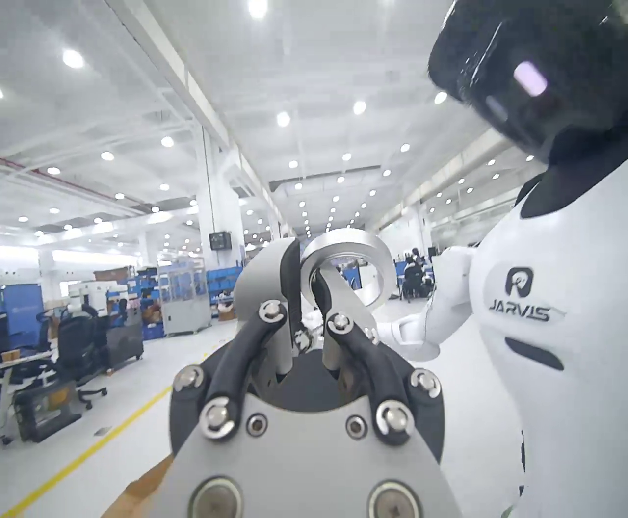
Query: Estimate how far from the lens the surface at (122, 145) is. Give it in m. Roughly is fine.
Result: About 5.3 m.
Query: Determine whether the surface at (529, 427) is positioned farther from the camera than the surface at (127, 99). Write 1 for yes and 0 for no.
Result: 0
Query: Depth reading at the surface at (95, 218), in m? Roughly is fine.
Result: About 7.4 m.
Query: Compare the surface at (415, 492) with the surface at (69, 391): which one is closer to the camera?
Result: The surface at (415, 492).
